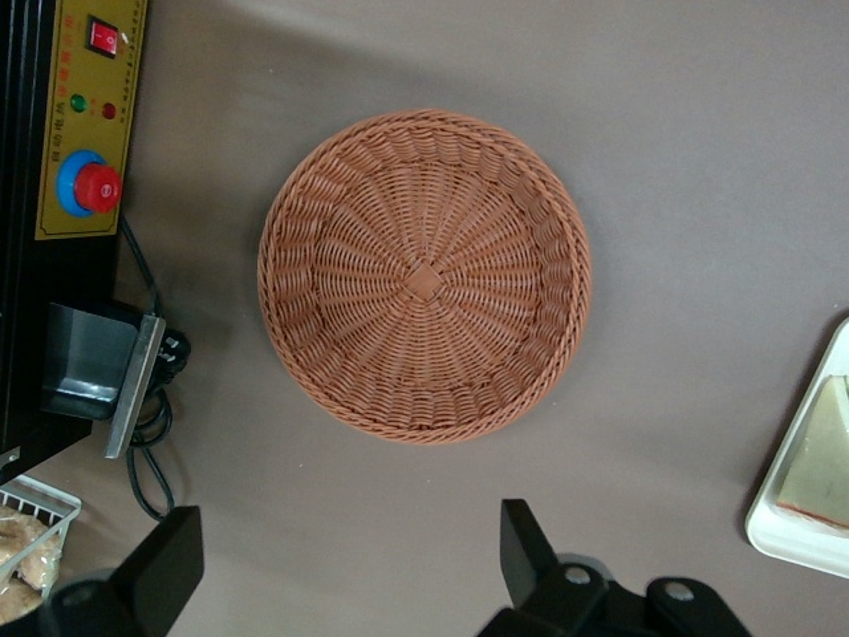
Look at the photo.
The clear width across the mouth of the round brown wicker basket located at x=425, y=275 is 27.6 centimetres.
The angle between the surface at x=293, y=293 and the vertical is 35 degrees.
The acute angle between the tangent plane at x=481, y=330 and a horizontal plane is 0 degrees.
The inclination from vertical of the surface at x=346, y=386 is 37 degrees.
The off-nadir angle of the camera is 14 degrees.
